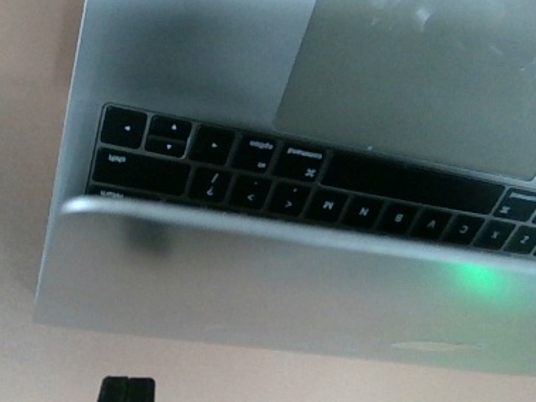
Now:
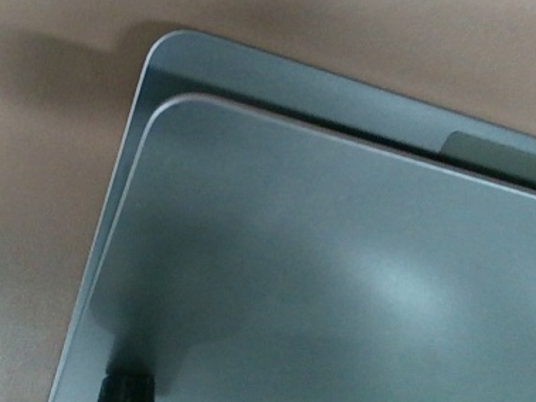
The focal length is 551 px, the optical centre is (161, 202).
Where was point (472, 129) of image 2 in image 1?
out of view
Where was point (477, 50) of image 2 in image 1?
out of view
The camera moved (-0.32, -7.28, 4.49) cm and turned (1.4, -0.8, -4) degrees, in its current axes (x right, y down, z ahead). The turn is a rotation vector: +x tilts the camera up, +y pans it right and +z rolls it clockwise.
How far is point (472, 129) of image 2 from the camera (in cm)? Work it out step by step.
Match in image 1: out of view, so can't triangulate
Depth by eye ≈ 14.9 cm
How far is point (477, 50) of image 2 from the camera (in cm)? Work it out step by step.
Match in image 1: out of view, so can't triangulate
Depth by eye ≈ 14.2 cm
